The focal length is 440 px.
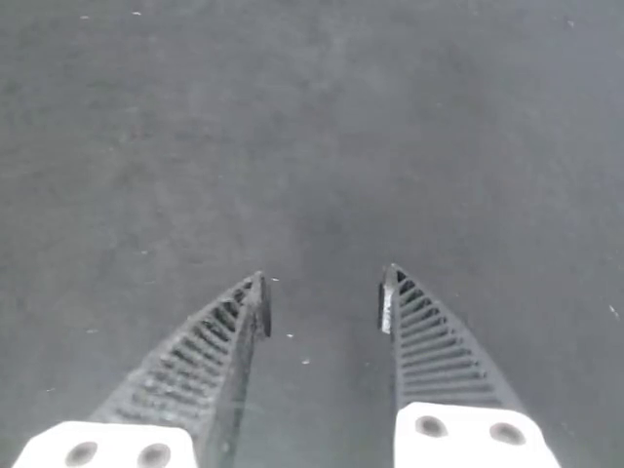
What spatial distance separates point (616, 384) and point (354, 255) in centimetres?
12.4

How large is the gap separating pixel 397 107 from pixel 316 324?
0.319 feet

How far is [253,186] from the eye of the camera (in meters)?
0.176

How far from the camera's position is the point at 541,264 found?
0.617ft

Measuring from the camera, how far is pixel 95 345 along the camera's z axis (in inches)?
6.29

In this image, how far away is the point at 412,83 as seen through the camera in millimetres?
192

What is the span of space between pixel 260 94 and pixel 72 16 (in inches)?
3.16

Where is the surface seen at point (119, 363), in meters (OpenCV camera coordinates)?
(-0.067, 0.049, 0.160)

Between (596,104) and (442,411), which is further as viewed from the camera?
(596,104)

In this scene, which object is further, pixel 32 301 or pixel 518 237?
pixel 518 237

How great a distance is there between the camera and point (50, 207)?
164mm

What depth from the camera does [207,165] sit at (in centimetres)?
17.5

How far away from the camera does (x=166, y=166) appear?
0.172 metres

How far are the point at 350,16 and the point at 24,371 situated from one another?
0.189 m

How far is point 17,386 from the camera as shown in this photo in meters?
0.154

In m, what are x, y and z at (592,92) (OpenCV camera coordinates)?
(0.131, -0.063, 0.203)

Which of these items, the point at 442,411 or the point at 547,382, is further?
the point at 547,382

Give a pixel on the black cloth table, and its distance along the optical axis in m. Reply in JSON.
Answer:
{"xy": [313, 117], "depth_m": 0.183}
